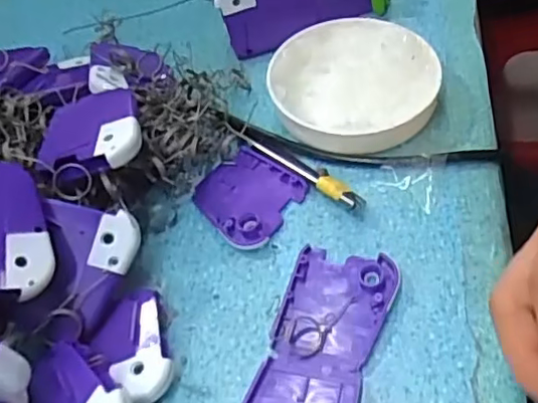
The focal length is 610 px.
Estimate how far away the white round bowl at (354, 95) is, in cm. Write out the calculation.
Endpoints: (266, 84), (442, 84)
True size ≈ 11.2 cm
Size in pixels = 442 - 266 = 176 px
Depth = focal length · true size / size in pixels = 610 · 11.2 / 176 = 38.8 cm
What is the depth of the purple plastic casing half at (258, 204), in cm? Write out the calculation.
Endpoints: (289, 171), (228, 242)
True size ≈ 5.4 cm
Size in pixels = √((289 - 228)² + (242 - 171)²) = 94 px
Depth = focal length · true size / size in pixels = 610 · 5.4 / 94 = 35.0 cm
